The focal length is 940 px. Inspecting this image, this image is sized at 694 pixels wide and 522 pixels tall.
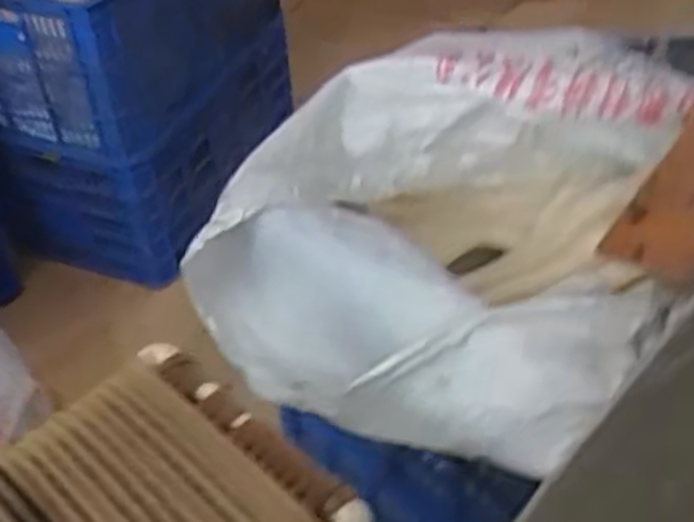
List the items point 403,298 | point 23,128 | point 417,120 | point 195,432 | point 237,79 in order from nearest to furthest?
point 195,432
point 403,298
point 417,120
point 23,128
point 237,79

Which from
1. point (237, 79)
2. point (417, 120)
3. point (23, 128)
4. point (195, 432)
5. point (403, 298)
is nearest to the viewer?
point (195, 432)

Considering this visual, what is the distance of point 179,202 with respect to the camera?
1.773 metres

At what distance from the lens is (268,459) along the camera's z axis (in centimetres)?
77.3

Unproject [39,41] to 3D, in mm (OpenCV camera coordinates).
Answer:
(-491, -351, 1485)

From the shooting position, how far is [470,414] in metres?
0.816

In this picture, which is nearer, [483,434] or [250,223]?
[483,434]

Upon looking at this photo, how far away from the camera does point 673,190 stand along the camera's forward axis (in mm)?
700

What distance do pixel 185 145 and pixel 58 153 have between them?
0.814 ft

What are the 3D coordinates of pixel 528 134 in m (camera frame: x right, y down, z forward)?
(0.196, -0.137, 1.025)

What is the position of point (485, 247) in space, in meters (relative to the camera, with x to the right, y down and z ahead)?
(0.151, -0.015, 1.033)

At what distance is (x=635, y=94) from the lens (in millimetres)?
906

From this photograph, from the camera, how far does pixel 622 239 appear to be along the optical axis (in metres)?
0.679

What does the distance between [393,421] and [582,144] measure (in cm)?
37.0

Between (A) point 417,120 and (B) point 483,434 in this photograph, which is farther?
(A) point 417,120

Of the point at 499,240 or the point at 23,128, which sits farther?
the point at 23,128

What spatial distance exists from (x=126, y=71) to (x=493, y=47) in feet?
2.423

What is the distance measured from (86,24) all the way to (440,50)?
641mm

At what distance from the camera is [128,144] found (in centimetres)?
161.0

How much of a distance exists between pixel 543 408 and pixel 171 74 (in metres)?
1.141

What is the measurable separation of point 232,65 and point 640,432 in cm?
148.9

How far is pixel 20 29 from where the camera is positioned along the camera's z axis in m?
1.477

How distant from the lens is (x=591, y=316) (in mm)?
787
